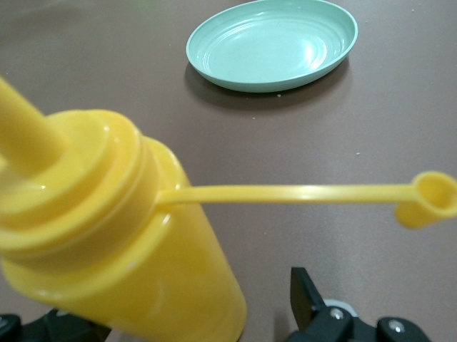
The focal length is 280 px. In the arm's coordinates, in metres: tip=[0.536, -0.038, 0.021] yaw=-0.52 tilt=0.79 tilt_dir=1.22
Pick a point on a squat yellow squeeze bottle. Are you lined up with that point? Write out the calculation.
Squat yellow squeeze bottle: pixel (108, 241)
Where the gripper would land if lowered straight down: (212, 272)
Error right in the image ≈ 0.002 m
Error up in the image ≈ -0.027 m (measured parallel to the ground, though from here the point appears above the landing spot)
Image right, in the arm's axes = (cos(yaw), sin(yaw)) = (cos(-0.52), sin(-0.52)) = (0.868, -0.497)
Image up, in the arm's axes = (-sin(yaw), cos(yaw)) = (0.497, 0.868)
Move = error right · image right + error up · image up = 0.002 · (0.868, -0.497) + (-0.027) · (0.497, 0.868) = (-0.012, -0.024) m
Target = tip + move = (0.536, -0.038) + (-0.012, -0.024) = (0.524, -0.062) m
Length of the move = √((-0.012)² + (-0.024)²) = 0.027 m
Lined up (within 0.02 m)? 0.027 ≥ 0.02, so no
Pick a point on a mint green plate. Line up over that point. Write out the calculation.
Mint green plate: pixel (260, 45)
Where the gripper would land if lowered straight down: (212, 272)
Error right in the image ≈ 0.052 m
Error up in the image ≈ 0.288 m
Image right, in the arm's axes = (cos(yaw), sin(yaw)) = (cos(-0.52), sin(-0.52)) = (0.868, -0.497)
Image up, in the arm's axes = (-sin(yaw), cos(yaw)) = (0.497, 0.868)
Move = error right · image right + error up · image up = 0.052 · (0.868, -0.497) + 0.288 · (0.497, 0.868) = (0.188, 0.224) m
Target = tip + move = (0.536, -0.038) + (0.188, 0.224) = (0.724, 0.186) m
Length of the move = √(0.188² + 0.224²) = 0.292 m
Already lined up (within 0.02 m)? 0.292 ≥ 0.02, so no
